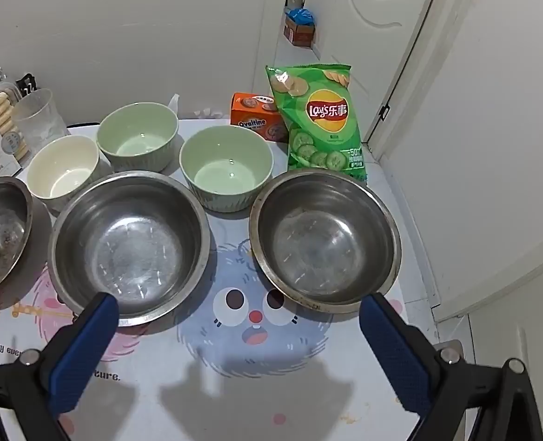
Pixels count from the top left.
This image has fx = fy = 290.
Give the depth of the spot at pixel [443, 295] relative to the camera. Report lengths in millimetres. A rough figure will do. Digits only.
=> 1077
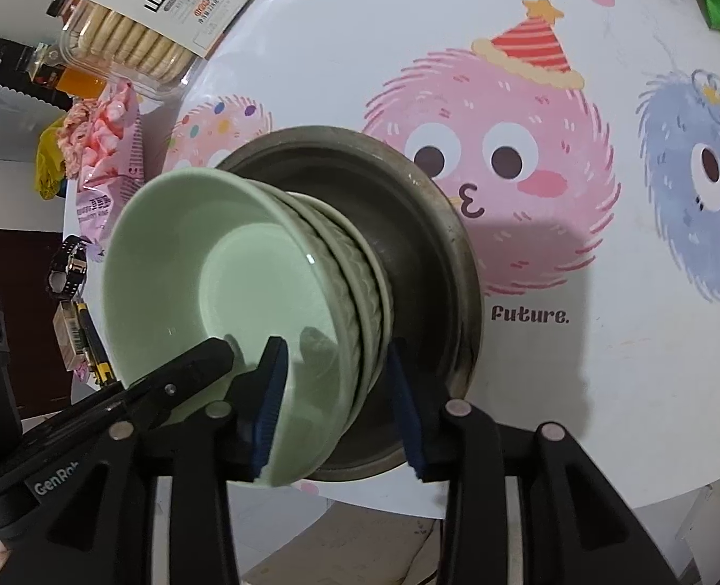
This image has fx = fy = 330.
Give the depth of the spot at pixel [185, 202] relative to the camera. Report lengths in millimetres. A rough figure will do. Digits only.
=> 110
